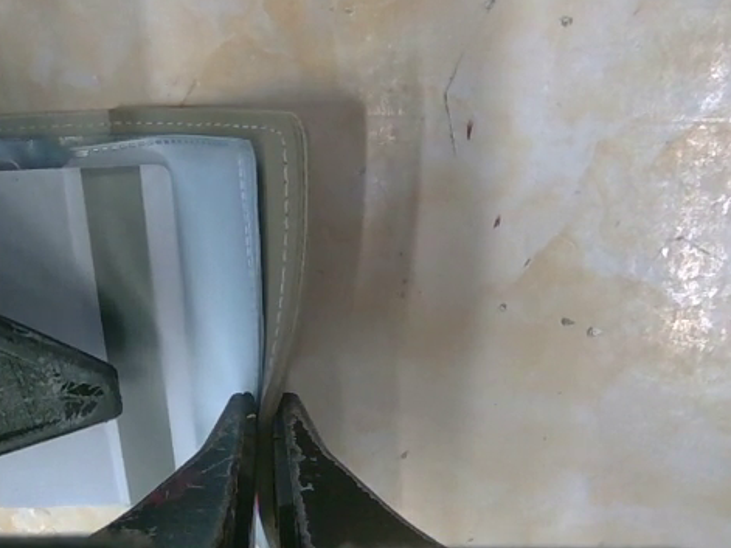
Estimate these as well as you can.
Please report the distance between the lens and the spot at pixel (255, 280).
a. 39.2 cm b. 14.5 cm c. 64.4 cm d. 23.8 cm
b

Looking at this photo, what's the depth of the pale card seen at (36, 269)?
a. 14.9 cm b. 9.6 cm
a

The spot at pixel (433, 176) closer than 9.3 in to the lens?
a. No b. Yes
b

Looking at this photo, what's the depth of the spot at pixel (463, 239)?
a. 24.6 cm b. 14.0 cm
b

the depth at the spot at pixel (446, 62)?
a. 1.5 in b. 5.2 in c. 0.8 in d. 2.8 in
b

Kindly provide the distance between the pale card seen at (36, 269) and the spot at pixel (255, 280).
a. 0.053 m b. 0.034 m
a

